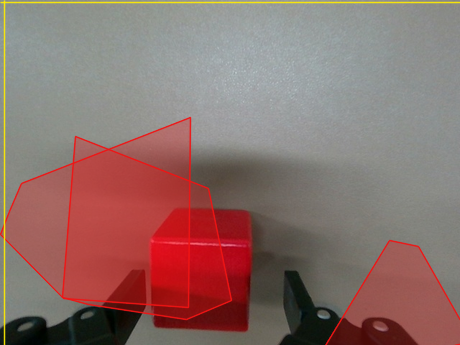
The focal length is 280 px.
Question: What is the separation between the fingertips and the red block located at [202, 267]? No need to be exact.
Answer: 37mm

